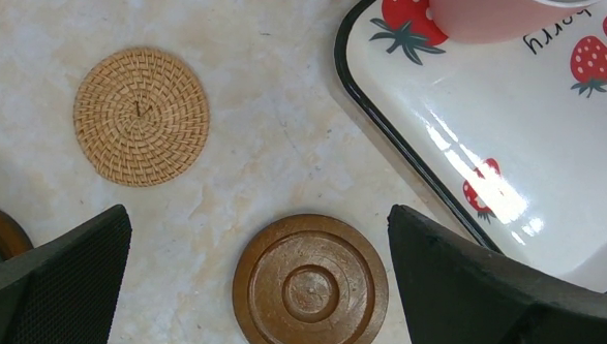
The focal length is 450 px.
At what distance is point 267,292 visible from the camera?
313mm

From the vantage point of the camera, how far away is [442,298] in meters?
0.111

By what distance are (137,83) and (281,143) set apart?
0.370 ft

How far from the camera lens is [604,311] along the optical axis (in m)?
0.068

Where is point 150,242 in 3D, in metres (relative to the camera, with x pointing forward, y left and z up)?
(0.315, 0.111, -0.051)

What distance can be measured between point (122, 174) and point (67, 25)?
0.386ft

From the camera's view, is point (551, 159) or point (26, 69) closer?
point (26, 69)

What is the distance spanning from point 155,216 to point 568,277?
298 millimetres

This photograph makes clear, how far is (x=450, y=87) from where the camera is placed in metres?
0.331

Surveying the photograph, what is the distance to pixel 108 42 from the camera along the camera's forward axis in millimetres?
311

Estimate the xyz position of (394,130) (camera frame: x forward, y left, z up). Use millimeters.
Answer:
(315, -61, 29)

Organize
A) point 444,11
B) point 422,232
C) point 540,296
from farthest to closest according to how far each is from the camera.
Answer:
point 444,11 > point 422,232 > point 540,296

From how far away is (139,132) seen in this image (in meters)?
0.308

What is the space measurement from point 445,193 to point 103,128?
0.244 metres

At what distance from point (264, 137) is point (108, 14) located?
14.6 centimetres

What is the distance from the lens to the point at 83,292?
0.345 feet

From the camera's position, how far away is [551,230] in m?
0.339

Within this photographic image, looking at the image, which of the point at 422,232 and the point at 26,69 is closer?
the point at 422,232

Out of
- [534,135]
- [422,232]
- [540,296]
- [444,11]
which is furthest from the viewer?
[534,135]

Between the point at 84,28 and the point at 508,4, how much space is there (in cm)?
27.7

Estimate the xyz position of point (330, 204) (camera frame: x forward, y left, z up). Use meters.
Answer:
(0.327, -0.018, -0.023)

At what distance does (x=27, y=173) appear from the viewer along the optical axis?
0.306 meters
